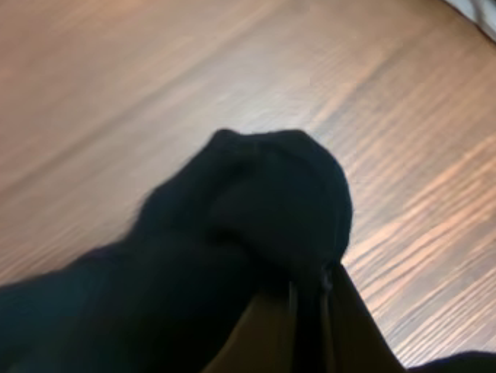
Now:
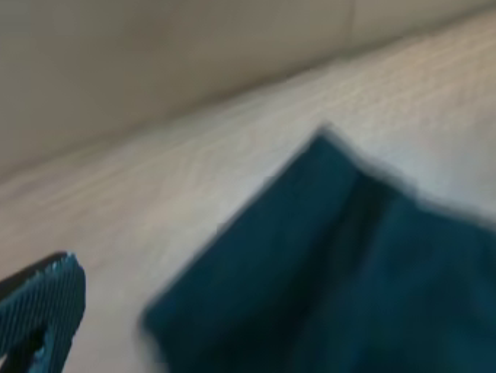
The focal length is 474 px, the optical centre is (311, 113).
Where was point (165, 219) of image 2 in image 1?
[87, 12]
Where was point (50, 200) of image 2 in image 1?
[1, 17]
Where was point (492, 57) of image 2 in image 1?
out of view
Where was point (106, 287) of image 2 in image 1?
[62, 58]
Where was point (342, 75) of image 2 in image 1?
out of view
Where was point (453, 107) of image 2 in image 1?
out of view
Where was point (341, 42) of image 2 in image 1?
out of view
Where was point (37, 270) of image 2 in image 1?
on the gripper
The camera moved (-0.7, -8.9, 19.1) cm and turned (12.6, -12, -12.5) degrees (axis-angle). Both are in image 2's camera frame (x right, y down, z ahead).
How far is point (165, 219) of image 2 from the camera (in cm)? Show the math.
In image 1: (87, 12)
Lens distortion: small
With the camera's turn undone = (87, 12) rotated by (-12.6, 12, 12.5) degrees = (216, 89)
Shift in y = 89 − 219 = -130 px
Pixels from centre = 89 − 113 = -24 px
Depth = (focal length × move down − pixels from centre × move ahead) / shift = (474 × (-8.9) − (-24) × 19.1) / (-130) = (-4218.6 − (-458.4)) / (-130) = -3760.2 / (-130) = 28.9 cm
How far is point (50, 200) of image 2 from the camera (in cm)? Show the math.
In image 1: (1, 17)
Lens distortion: small
With the camera's turn undone = (1, 17) rotated by (-12.6, 12, 12.5) degrees = (147, 80)
Shift in y = 80 − 200 = -120 px
Pixels from centre = 80 − 113 = -33 px
Depth = (focal length × move down − pixels from centre × move ahead) / shift = (474 × (-8.9) − (-33) × 19.1) / (-120) = (-4218.6 − (-630.3)) / (-120) = -3588.3 / (-120) = 29.9 cm
